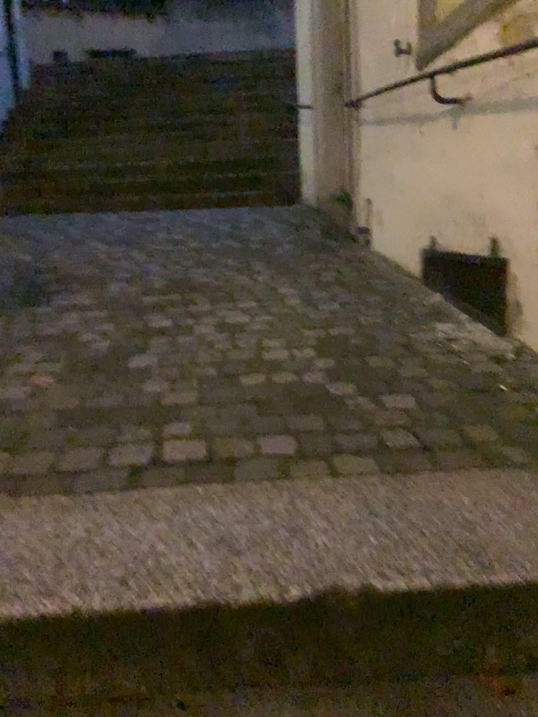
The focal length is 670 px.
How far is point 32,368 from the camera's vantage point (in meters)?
2.03

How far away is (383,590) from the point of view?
3.24ft

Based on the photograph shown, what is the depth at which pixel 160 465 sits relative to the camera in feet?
4.60

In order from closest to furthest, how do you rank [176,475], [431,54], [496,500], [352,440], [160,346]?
[496,500] → [176,475] → [352,440] → [160,346] → [431,54]

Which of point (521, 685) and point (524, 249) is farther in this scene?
point (524, 249)

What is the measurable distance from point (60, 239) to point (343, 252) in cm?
202

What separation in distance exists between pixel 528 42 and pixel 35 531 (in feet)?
5.38

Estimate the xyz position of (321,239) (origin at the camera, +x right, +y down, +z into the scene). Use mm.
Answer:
(329, -751, 4207)

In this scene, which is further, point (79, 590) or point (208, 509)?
point (208, 509)

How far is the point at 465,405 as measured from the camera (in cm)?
166

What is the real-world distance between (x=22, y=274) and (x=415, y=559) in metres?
3.04

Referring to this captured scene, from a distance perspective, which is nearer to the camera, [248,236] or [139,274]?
[139,274]

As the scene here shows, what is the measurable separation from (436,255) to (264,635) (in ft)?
6.33

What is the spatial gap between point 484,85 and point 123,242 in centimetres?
271

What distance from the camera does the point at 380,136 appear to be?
11.0ft

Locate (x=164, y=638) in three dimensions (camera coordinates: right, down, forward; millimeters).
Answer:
(-158, 421, 1000)

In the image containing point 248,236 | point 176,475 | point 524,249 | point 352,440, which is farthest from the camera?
point 248,236

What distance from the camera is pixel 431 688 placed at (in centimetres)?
99

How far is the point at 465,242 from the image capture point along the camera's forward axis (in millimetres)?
2325

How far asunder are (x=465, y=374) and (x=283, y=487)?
0.79 m

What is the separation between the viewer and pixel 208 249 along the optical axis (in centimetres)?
394

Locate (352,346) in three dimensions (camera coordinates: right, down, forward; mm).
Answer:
(266, -39, 2125)

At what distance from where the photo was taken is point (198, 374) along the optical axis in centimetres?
191
